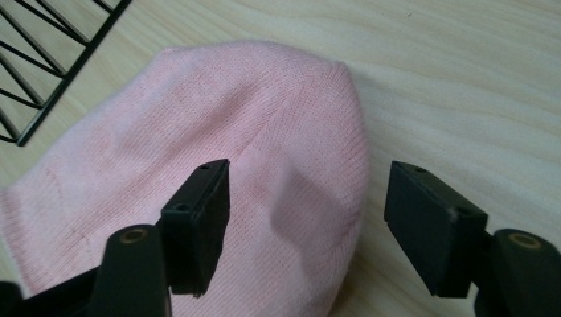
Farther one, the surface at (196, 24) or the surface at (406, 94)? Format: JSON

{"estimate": "surface at (196, 24)"}

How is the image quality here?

Slightly soft, with moderate, even light

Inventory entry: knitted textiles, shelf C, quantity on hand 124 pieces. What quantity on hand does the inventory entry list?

124 pieces

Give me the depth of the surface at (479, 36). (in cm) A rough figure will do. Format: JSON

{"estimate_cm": 14}

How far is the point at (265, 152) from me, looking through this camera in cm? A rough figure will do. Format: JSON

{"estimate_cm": 13}

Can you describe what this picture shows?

A pink knitted fabric item lies on a pale wood-grain surface, with two dark gripper fingers reaching in from the bottom of the view. Part of a black wire or metal frame shows in the top left corner.

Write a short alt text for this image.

Black gripper fingers open over a soft pink knitted item on a light wooden surface.

